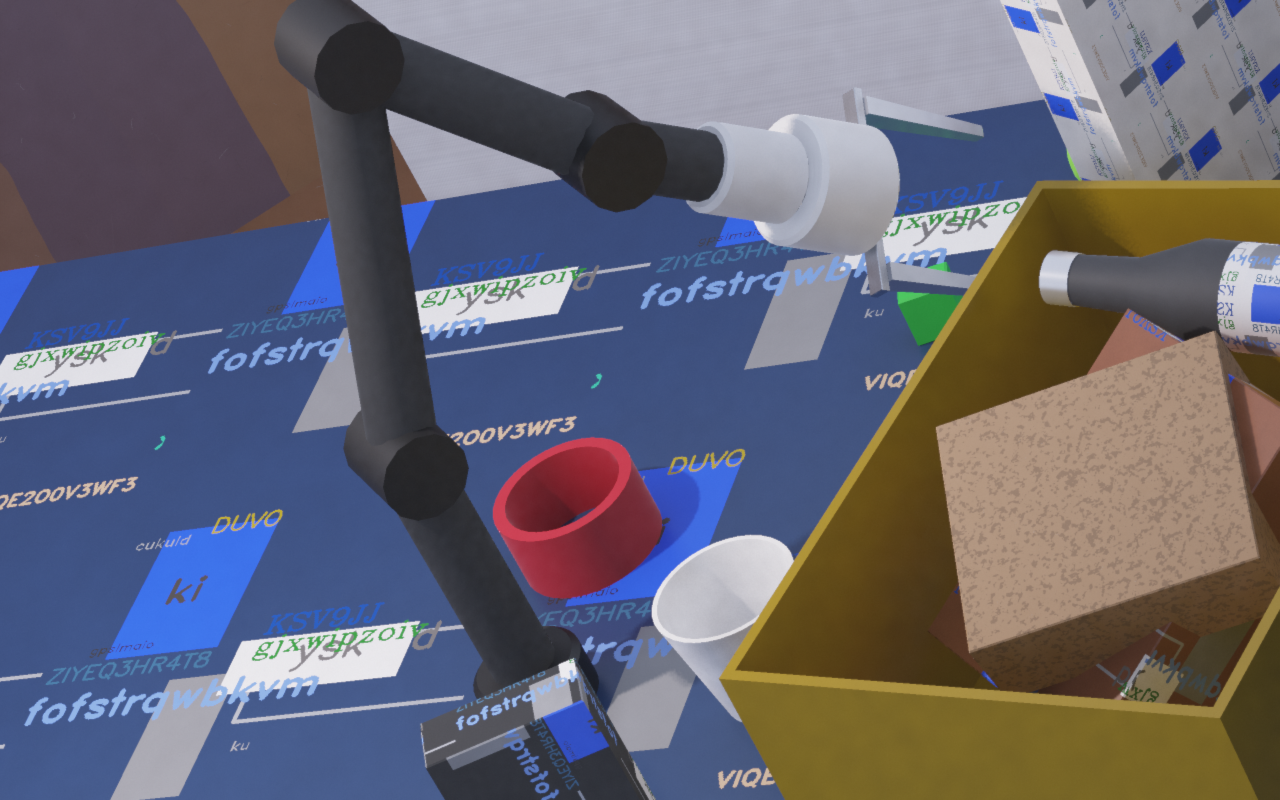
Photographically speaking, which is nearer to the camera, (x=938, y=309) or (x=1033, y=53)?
(x=1033, y=53)

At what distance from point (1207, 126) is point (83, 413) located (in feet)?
3.007

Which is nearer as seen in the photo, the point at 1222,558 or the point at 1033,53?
the point at 1222,558

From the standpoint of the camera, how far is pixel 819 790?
2443mm

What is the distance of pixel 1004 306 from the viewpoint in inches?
102.72

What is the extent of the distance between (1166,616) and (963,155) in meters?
0.690

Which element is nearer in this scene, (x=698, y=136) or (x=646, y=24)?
(x=698, y=136)

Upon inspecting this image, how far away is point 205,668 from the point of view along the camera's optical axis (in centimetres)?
292.0

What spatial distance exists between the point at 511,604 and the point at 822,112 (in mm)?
1395

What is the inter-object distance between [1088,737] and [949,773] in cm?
10.5

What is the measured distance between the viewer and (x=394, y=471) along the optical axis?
8.543 ft

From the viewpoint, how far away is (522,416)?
9.813ft

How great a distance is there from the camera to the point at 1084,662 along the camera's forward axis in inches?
94.89

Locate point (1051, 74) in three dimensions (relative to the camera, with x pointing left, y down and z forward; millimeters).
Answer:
(-233, -184, 2624)

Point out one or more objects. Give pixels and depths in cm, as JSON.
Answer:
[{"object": "bottle", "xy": [1180, 289], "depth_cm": 250.8}, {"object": "box", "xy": [1105, 515], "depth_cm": 239.9}]

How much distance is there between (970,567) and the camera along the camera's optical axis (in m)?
2.421

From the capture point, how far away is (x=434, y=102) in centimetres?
253.0

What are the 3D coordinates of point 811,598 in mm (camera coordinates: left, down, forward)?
(-91, 105, 2468)
